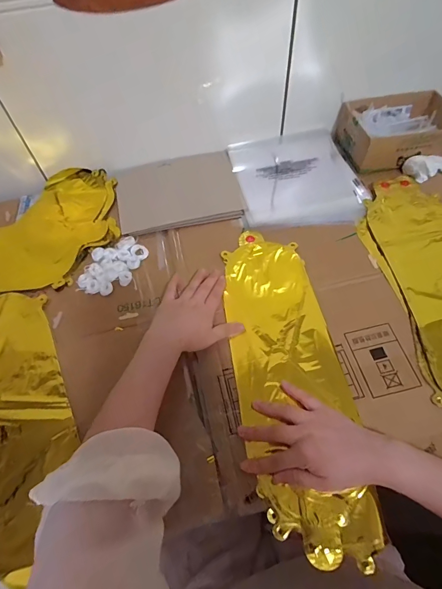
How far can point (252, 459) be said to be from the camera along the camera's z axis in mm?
392

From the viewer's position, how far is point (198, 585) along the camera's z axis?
1.551 feet

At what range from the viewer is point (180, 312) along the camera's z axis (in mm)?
464

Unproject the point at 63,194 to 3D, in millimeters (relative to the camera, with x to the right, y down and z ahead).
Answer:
(-293, -186, 637)

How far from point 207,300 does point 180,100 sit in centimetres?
41.8

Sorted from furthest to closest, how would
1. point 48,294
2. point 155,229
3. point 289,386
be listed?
point 155,229, point 48,294, point 289,386

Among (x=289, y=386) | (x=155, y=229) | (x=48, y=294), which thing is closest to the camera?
(x=289, y=386)

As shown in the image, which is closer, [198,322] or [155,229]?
[198,322]

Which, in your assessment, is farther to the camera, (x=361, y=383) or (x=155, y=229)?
(x=155, y=229)

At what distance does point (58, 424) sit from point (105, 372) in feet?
0.260

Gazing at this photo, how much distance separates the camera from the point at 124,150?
0.680 meters

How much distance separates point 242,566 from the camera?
48.7cm

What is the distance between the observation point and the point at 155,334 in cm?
42.5

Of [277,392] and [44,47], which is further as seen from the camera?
[44,47]

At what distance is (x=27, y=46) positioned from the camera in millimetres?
519

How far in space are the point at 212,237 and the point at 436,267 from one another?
13.75 inches

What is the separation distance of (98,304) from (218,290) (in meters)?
0.180

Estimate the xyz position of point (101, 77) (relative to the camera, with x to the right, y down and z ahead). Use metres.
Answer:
(-0.208, -0.376, 0.596)

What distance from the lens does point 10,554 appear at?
35.4cm

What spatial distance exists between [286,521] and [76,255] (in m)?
0.466

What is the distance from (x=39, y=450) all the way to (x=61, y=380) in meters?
0.083

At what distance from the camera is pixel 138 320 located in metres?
0.490

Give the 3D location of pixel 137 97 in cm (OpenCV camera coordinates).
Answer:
(-15.4, -36.6, 63.7)
